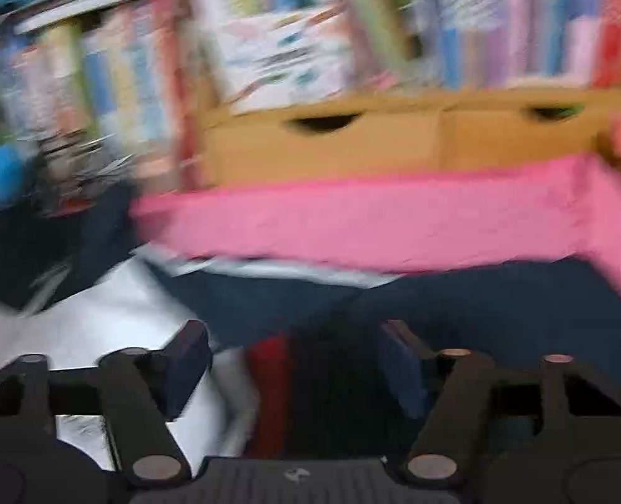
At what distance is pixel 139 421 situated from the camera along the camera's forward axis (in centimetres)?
6.9

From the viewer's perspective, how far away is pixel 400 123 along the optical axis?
0.43 metres

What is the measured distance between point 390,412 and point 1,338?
277mm

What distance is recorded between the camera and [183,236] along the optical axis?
1.363 ft

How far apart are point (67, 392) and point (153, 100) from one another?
454 mm

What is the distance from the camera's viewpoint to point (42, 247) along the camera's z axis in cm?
38.3

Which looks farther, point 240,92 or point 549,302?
point 240,92

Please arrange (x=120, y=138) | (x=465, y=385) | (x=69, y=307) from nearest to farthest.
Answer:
(x=465, y=385) < (x=69, y=307) < (x=120, y=138)

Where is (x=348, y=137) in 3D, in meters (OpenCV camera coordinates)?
(0.036, -0.110, 0.443)

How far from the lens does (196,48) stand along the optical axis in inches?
17.25

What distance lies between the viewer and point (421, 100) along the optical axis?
0.43 metres

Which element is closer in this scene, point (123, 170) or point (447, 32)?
point (447, 32)

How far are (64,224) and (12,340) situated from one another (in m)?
0.14

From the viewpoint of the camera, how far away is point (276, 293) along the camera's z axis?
298mm

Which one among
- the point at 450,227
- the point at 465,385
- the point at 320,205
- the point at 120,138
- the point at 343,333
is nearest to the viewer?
the point at 465,385

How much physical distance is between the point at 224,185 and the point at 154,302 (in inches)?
7.86

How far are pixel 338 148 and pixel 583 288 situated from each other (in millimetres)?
267

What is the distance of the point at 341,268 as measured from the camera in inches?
13.77

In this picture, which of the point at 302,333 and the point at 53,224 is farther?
the point at 53,224

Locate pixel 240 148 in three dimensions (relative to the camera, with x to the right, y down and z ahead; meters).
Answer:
(-0.068, -0.102, 0.454)

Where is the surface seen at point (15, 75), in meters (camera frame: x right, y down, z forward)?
(-0.345, -0.201, 0.443)

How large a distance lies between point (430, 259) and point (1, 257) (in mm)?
365

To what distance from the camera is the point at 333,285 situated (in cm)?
29.9
